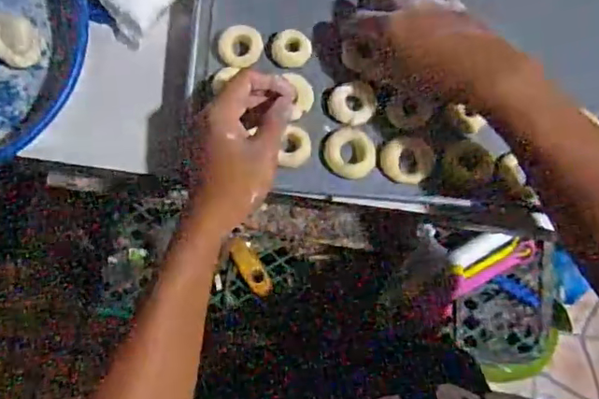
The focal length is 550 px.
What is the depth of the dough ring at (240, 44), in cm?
54.7
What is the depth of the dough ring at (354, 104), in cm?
53.5
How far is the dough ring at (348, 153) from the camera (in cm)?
53.2
